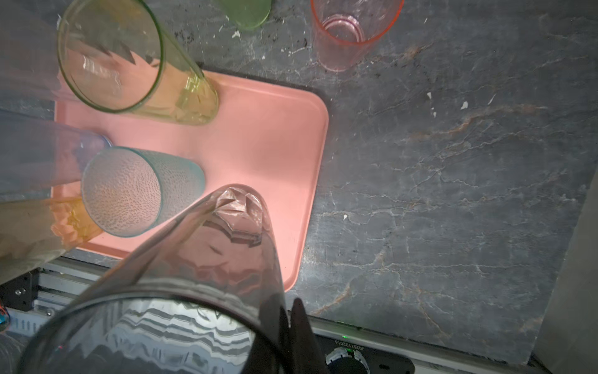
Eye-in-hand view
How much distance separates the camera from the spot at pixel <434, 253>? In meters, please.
0.299
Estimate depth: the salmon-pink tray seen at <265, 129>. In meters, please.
0.291
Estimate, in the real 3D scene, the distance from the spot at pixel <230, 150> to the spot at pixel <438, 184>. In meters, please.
0.293
